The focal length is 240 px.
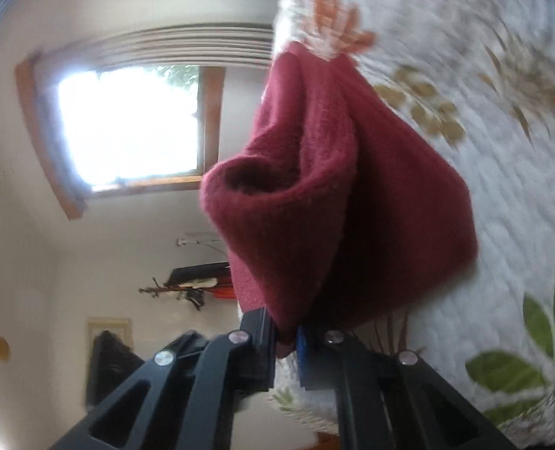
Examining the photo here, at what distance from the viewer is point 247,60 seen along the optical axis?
1.418m

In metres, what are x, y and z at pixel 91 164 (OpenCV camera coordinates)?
(-2.050, -0.683, 1.992)

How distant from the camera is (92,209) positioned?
234.9 cm

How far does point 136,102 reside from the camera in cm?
168.1

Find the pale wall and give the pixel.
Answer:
[29, 250]

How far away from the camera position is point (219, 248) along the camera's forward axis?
10.126ft

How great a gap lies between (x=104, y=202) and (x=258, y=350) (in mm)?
3105

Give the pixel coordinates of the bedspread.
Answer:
(498, 153)

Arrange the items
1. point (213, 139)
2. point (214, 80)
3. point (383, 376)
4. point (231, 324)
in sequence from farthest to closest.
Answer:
point (231, 324) → point (213, 139) → point (214, 80) → point (383, 376)

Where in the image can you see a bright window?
[127,130]

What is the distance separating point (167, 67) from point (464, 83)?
2.121 meters

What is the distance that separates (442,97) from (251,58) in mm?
1707

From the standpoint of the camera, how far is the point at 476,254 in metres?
0.105

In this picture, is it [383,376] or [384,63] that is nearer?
[383,376]

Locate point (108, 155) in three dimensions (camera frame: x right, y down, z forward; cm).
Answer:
(-178.2, -74.8, 198.8)

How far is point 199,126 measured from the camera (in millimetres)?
2045

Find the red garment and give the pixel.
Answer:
(323, 211)

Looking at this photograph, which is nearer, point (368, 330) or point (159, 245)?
point (368, 330)

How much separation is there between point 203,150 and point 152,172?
0.648m

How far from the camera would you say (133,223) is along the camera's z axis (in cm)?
258.5

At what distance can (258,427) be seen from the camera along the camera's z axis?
1.793m
